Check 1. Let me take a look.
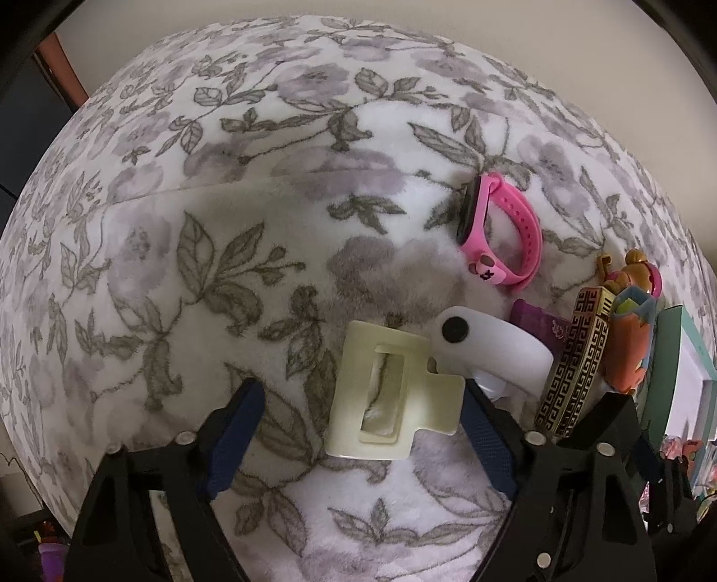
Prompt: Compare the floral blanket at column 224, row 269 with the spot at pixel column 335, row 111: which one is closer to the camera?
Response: The floral blanket at column 224, row 269 is nearer the lens.

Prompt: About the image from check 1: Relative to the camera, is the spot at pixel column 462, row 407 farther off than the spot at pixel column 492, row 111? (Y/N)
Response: N.

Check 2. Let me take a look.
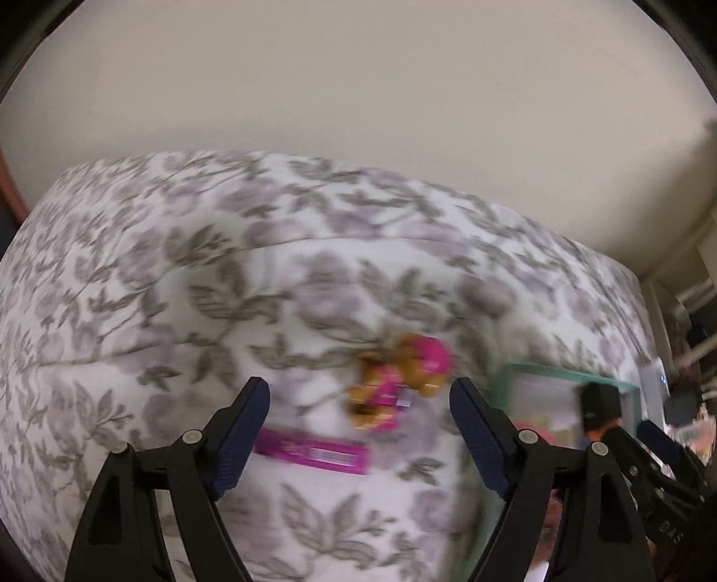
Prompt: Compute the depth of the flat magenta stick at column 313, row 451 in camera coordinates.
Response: The depth is 15.6 centimeters.

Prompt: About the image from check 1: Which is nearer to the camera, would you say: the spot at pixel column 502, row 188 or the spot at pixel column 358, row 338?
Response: I'd say the spot at pixel column 358, row 338.

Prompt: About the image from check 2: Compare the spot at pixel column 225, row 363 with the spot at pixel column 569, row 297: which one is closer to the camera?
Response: The spot at pixel column 225, row 363 is closer to the camera.

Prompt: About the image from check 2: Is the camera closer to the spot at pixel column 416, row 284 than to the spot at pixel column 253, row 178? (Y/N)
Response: Y.

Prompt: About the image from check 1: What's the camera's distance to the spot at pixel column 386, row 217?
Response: 14.4 centimeters, roughly.

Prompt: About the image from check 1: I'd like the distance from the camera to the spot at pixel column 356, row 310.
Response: The camera is 13.1 centimeters from the spot at pixel column 356, row 310.

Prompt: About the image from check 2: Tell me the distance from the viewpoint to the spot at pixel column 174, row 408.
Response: Its depth is about 16.2 centimeters.

